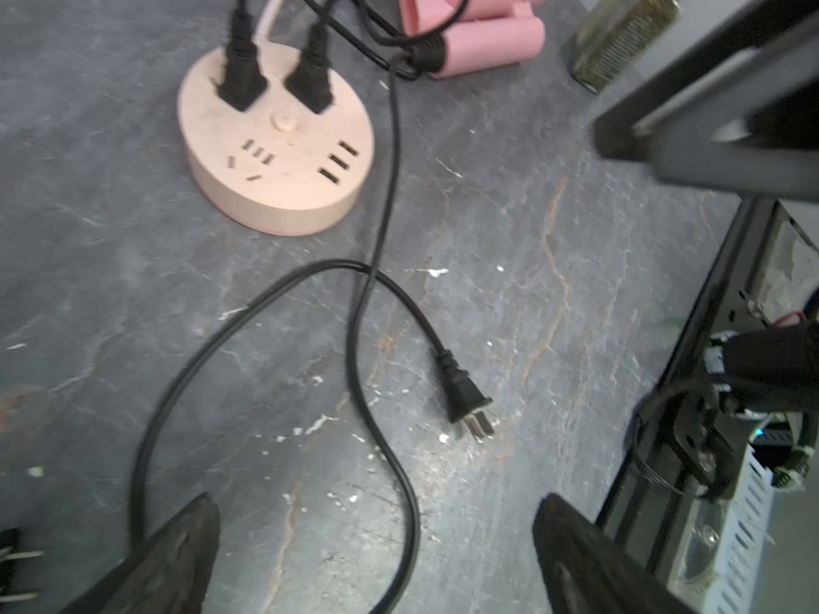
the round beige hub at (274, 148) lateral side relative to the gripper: left
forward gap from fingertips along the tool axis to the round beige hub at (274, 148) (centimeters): 15
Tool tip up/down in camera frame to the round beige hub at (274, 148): up
